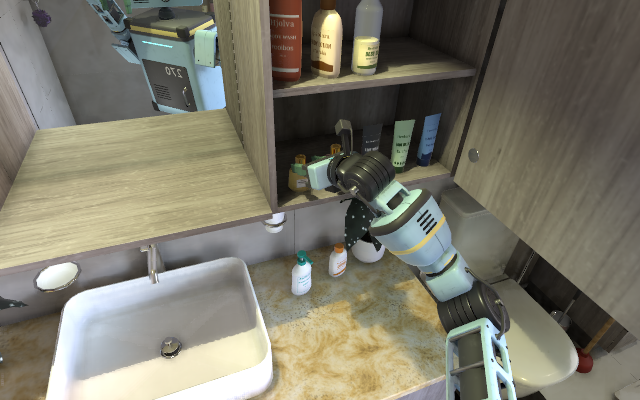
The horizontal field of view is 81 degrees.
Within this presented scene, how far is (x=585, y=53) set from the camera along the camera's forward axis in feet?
1.986

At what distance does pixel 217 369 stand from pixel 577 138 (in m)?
0.974

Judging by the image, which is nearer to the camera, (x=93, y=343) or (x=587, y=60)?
(x=587, y=60)

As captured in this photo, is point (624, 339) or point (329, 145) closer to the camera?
point (329, 145)

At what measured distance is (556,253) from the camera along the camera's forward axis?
727mm

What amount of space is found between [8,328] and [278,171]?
36.86 inches

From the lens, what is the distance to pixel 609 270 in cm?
63.6

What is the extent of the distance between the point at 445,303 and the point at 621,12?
0.521 meters

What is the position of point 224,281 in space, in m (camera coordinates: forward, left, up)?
(1.229, 0.311, -0.266)

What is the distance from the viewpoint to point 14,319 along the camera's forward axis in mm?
1116

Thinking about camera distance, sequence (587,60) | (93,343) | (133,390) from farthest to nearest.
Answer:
(93,343) → (133,390) → (587,60)

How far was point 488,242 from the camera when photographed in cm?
153.2

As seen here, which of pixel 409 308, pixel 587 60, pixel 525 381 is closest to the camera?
pixel 587 60

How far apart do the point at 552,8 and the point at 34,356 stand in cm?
146.0

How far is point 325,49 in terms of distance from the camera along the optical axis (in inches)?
28.06

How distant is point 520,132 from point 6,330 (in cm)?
145.3

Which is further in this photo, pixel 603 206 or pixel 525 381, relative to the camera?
pixel 525 381

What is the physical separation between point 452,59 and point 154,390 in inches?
42.99

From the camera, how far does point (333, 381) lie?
1.012m

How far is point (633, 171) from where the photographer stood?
0.573 m

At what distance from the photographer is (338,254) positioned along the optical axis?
1252mm

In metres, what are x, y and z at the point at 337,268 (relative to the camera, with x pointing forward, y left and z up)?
(1.276, -0.059, -0.232)

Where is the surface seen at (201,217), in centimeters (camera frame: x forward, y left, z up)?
(79.8, 25.1, -3.7)
